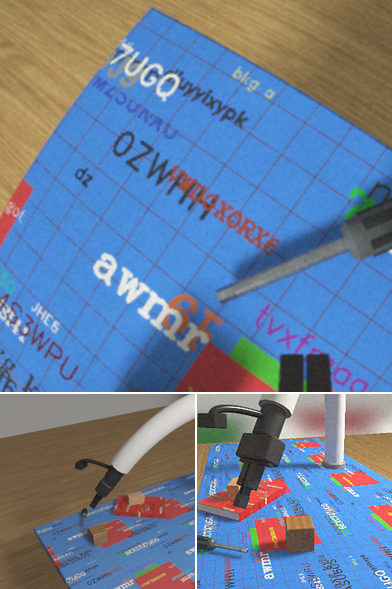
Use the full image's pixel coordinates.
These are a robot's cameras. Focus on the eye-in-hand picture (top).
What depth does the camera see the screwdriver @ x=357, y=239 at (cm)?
19.0cm
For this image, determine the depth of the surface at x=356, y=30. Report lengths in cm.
88.4cm
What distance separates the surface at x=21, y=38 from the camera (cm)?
117.6cm
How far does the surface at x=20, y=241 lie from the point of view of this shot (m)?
0.273m
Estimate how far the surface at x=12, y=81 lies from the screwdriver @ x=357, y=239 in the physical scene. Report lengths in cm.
118.6cm
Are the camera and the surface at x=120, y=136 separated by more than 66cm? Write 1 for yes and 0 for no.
0
